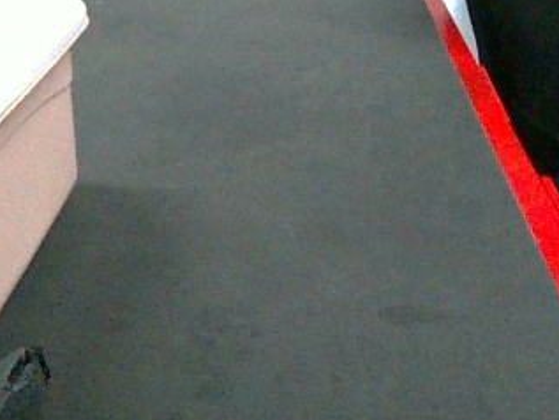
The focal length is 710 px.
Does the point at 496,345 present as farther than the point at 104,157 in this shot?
No

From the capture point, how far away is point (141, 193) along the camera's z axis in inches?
22.23

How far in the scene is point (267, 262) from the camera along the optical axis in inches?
19.16

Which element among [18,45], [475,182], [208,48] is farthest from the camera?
[208,48]

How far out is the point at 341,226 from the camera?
1.733ft

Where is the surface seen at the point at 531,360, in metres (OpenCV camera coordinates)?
(0.144, 0.087, 0.408)

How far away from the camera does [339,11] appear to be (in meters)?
1.011

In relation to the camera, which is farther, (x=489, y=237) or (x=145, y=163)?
(x=145, y=163)

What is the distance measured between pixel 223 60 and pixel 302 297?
1.504 feet

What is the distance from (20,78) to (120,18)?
2.077 ft

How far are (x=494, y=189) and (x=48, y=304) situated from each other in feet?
1.178

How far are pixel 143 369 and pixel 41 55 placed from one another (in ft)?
0.625

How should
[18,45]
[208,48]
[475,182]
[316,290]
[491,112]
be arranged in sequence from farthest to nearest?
[208,48]
[491,112]
[475,182]
[316,290]
[18,45]

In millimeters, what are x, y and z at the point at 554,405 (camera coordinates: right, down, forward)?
(147, 105, 380)

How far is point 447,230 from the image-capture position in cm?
52.6

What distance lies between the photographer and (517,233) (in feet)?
1.723

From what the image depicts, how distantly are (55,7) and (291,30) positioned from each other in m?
0.527

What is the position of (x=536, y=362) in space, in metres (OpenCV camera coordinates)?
(0.147, 0.088, 0.407)

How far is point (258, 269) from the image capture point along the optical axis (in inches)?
18.90

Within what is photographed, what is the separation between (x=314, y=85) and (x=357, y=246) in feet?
1.038

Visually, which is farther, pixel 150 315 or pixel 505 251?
pixel 505 251

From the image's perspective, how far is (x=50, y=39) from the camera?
42.3 centimetres

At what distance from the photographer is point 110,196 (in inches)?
21.94
